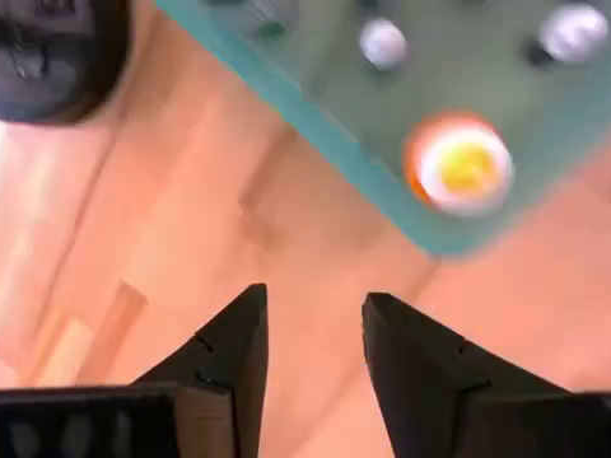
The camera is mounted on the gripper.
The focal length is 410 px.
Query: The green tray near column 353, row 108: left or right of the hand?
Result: Right
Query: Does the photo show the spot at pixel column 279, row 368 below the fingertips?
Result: Yes
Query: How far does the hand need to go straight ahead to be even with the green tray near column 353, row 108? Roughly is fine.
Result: 14 cm
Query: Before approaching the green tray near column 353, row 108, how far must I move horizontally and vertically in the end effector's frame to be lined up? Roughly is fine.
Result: 3 cm to the right / 4 cm up
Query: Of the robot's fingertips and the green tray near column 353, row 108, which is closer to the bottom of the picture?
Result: The robot's fingertips
